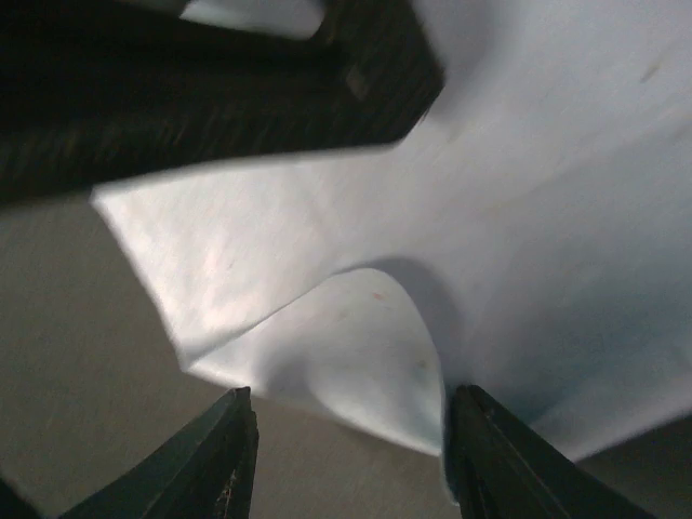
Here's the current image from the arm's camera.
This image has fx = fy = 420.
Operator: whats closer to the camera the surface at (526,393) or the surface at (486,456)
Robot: The surface at (486,456).
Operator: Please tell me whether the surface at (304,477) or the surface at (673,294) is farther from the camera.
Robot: The surface at (304,477).
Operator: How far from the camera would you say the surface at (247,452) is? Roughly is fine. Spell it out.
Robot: Eighty-seven millimetres.
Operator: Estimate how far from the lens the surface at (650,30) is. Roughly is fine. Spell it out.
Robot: Seventy millimetres.
